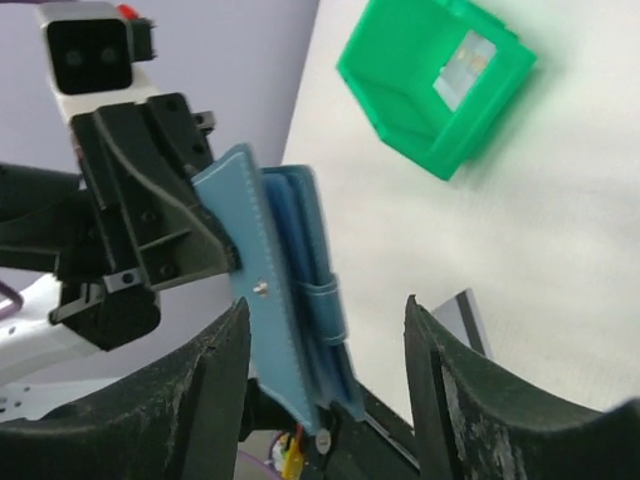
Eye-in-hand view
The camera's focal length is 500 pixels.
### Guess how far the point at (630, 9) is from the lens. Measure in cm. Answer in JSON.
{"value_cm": 31.9}

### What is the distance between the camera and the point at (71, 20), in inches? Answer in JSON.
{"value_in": 10.1}

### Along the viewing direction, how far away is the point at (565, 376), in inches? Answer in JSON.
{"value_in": 12.5}

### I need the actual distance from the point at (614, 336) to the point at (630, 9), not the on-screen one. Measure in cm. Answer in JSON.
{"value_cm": 21.8}

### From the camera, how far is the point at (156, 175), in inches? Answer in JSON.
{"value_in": 9.6}

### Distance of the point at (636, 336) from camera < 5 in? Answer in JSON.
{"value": false}

